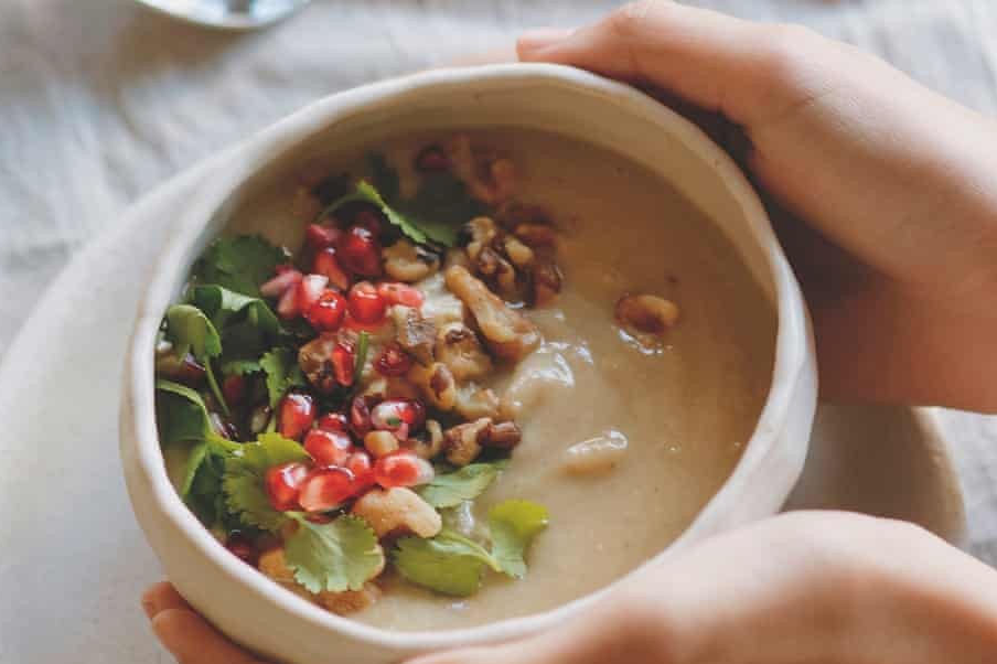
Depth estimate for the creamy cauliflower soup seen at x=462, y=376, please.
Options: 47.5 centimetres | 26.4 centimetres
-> 47.5 centimetres
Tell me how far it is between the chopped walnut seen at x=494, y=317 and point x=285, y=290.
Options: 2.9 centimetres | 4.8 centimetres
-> 4.8 centimetres
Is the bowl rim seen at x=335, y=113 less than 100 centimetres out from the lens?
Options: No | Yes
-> Yes
